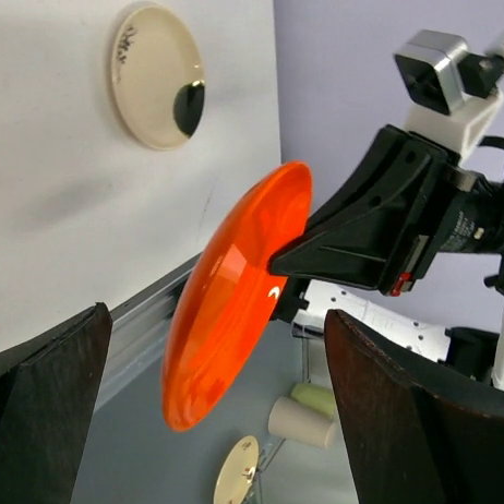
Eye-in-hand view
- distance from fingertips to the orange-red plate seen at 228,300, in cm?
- 9.4 cm
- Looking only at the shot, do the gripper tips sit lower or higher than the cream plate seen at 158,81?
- lower
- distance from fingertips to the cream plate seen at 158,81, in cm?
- 42.1 cm
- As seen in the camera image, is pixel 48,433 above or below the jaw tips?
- below
